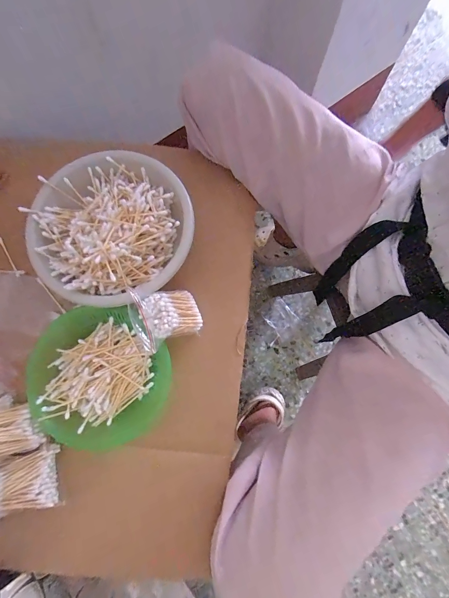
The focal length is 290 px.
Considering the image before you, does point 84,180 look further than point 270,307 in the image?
No

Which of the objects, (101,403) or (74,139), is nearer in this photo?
(101,403)

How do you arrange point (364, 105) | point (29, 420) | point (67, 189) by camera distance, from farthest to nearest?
point (364, 105) → point (67, 189) → point (29, 420)

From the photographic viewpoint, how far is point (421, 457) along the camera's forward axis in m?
0.337

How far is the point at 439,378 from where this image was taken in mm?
356

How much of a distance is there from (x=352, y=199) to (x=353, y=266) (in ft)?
0.318

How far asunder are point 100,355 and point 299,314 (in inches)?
24.30

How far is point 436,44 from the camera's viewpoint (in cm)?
107.0

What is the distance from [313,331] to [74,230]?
0.679 meters

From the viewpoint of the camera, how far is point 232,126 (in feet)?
1.367

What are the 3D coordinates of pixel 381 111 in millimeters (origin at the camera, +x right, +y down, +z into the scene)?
(536, -641, 992)

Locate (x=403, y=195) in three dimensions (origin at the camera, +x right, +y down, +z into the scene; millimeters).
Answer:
(238, -137, 387)

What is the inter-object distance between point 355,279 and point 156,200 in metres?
0.300

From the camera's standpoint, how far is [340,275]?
0.473 m

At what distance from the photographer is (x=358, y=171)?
0.408 meters

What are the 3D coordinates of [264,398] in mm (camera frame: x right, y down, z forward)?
(99, 243, 714)

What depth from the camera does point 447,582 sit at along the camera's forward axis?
2.388 feet

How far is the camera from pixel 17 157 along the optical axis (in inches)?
17.56

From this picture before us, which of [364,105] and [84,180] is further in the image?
[364,105]

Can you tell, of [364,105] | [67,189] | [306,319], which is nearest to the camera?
[67,189]

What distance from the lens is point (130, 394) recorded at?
0.362 m

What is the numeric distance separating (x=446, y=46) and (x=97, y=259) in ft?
4.706

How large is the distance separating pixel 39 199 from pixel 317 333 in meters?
0.720
